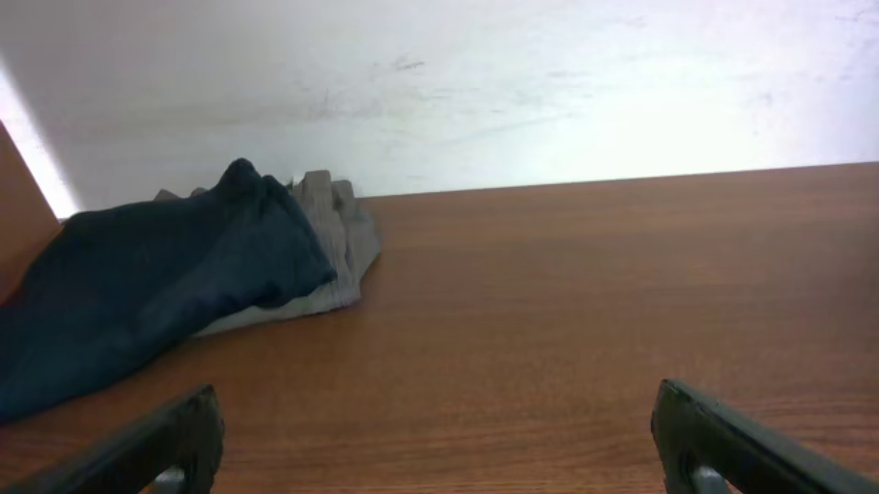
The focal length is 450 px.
From the wrist camera view, is the grey garment @ column 344, row 225 on the gripper's left side? Answer: Yes
Report the distance the grey garment @ column 344, row 225 lies ahead of the fingertips along the gripper's heading. Use cm. Round it. Answer: 39 centimetres
